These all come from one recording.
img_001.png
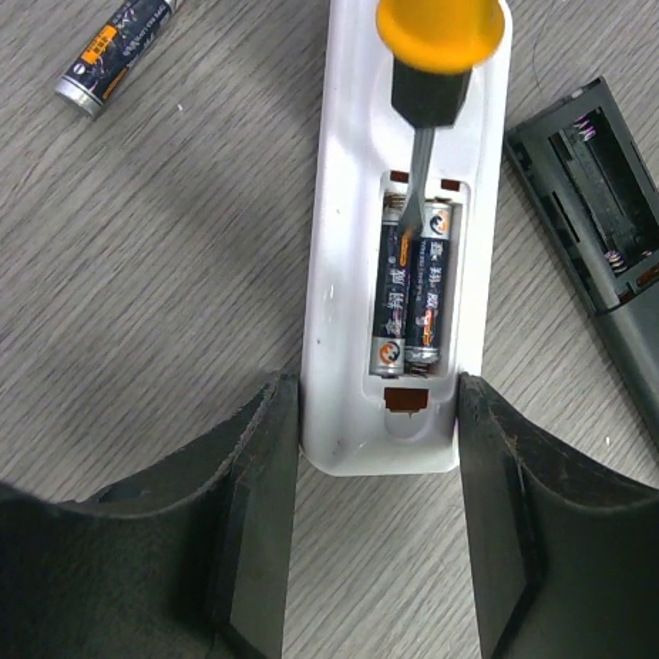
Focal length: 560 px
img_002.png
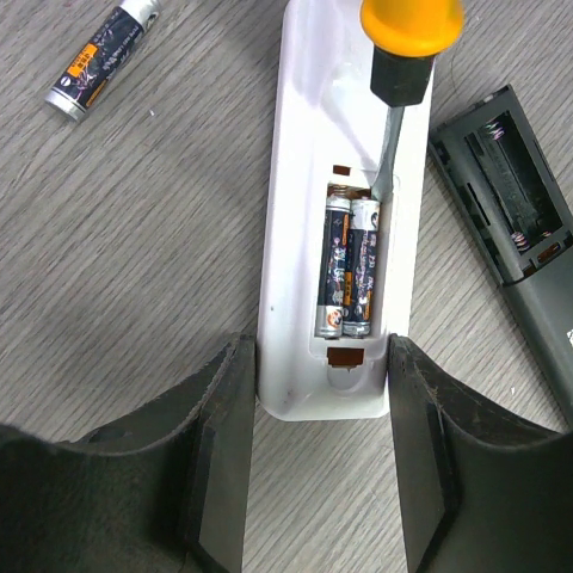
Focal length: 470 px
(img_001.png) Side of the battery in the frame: left.
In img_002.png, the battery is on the left.
